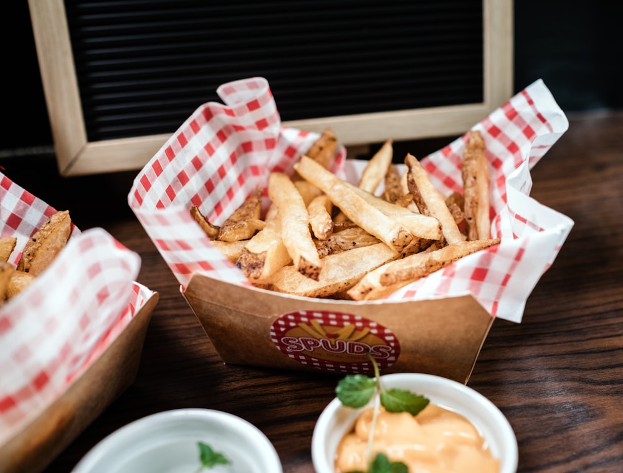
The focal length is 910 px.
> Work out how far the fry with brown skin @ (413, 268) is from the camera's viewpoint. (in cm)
About 42.0 cm
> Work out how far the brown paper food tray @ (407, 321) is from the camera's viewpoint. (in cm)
About 41.0 cm
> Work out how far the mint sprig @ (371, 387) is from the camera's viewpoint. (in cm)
About 38.9 cm
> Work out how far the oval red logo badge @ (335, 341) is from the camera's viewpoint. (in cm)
About 42.6 cm
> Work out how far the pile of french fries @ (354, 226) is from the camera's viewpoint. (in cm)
About 49.3 cm
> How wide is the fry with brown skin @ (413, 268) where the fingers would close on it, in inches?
About 0.5 in
